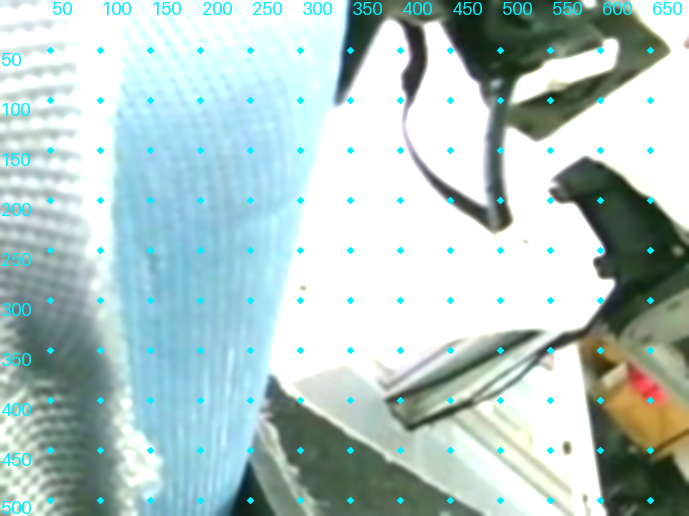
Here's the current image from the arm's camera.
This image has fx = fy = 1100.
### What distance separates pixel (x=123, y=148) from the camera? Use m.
0.065 meters

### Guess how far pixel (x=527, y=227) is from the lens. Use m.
0.581 meters

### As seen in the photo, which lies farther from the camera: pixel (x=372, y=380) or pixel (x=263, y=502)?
pixel (x=372, y=380)

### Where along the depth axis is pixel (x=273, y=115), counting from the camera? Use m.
0.071 meters

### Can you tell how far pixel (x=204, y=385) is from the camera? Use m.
0.080 meters

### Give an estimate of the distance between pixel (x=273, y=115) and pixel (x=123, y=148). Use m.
0.011 meters

